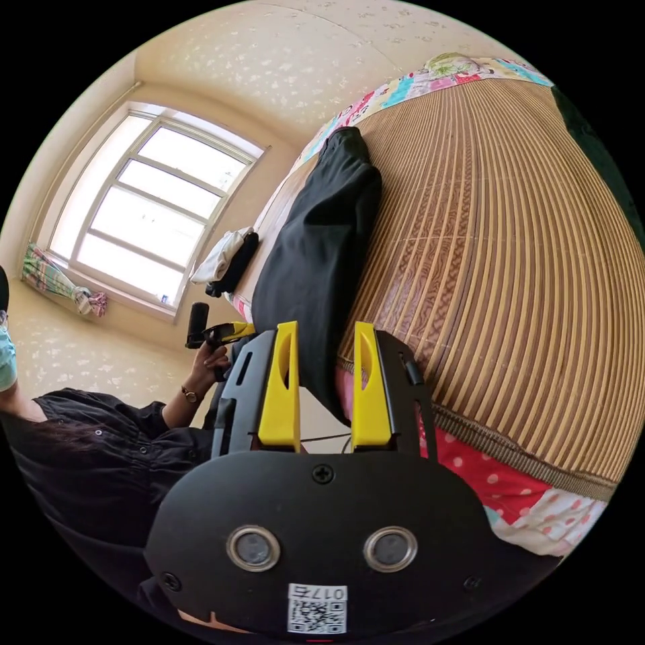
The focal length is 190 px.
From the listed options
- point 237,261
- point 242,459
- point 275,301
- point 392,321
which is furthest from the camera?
point 237,261

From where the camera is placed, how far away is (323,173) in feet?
1.025

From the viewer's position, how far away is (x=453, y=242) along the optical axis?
0.112 meters

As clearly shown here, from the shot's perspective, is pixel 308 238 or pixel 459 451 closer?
pixel 459 451

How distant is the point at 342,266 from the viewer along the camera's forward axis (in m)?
0.168

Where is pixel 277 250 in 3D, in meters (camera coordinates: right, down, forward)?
(-0.092, -0.161, 0.351)

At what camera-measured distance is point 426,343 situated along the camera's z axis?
10.9 cm

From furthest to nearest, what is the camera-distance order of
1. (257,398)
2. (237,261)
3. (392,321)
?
1. (237,261)
2. (392,321)
3. (257,398)

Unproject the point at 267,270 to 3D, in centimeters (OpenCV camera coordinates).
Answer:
(-11.3, -12.0, 35.6)

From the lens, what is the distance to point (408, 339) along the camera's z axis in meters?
0.120

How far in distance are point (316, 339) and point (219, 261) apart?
0.674 metres

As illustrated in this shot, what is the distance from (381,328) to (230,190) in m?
1.726

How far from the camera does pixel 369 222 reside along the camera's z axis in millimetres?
183

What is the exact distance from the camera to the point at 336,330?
16.5cm

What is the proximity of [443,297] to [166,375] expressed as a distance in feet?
4.759

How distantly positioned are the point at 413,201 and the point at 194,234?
1655 millimetres

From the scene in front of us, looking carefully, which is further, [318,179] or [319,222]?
[318,179]

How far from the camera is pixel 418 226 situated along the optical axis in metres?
0.142

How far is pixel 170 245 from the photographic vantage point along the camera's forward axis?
1111 mm

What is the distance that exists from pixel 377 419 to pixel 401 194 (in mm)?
230

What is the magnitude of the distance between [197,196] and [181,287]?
762 mm

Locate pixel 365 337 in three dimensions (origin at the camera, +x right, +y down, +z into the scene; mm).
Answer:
(23, 4, 102)

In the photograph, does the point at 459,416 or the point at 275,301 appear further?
the point at 275,301
